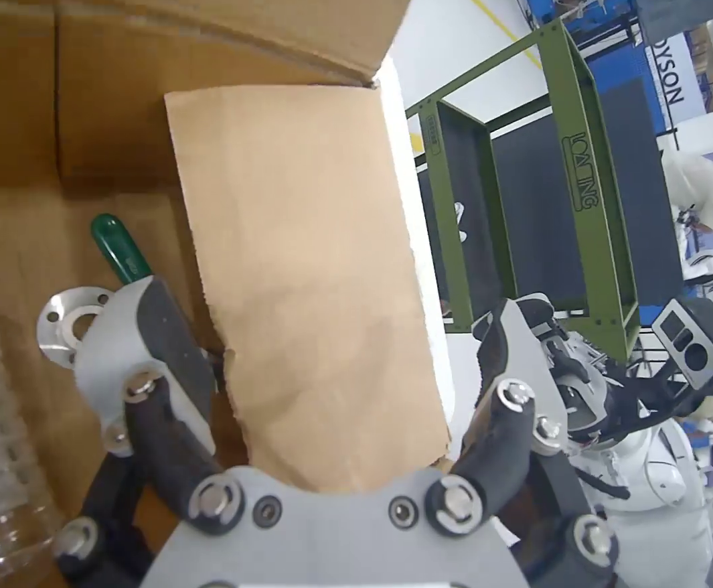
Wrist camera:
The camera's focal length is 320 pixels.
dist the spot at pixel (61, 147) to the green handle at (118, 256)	7.6 cm
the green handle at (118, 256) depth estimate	20.7 cm
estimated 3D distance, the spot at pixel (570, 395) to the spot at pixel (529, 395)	22.7 cm
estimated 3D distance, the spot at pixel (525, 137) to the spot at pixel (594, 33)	449.7 cm
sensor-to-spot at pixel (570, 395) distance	26.4 cm
